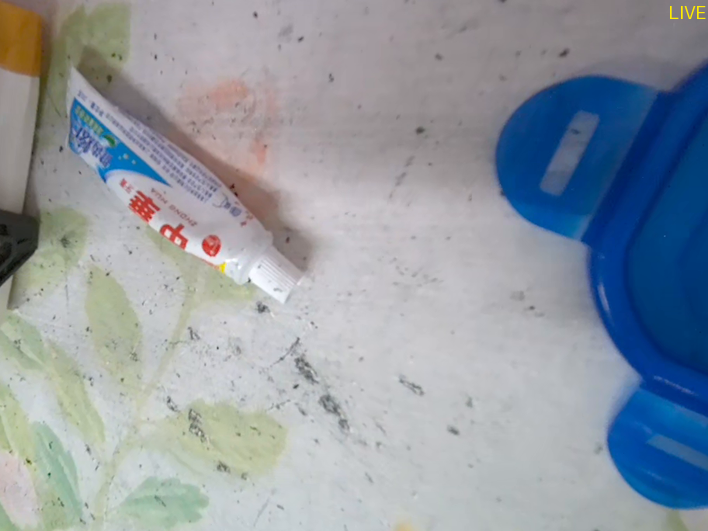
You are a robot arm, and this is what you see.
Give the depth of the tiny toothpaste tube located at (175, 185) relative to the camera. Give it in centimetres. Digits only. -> 15.9
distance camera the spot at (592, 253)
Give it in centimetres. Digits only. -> 14.7
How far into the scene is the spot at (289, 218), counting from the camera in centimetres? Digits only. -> 16.6
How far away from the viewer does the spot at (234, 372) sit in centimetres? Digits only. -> 18.2
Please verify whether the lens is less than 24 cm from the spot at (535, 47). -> yep
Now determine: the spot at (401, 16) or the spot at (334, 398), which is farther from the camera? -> spot at (334, 398)
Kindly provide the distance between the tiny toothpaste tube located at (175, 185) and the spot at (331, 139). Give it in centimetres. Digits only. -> 5.1
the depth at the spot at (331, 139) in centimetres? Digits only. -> 15.8
